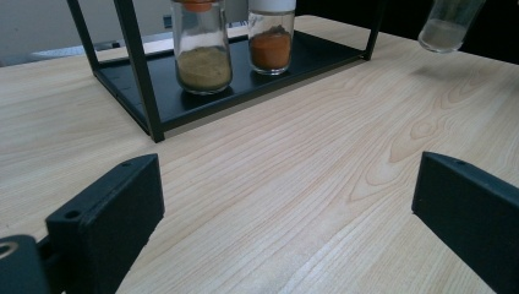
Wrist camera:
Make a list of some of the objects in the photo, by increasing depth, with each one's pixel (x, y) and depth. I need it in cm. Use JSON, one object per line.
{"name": "black metal rack", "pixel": [146, 86], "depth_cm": 22.2}
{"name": "clear glass jar", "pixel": [200, 34], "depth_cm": 27.1}
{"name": "glass jar of red spice", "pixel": [271, 22], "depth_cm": 33.3}

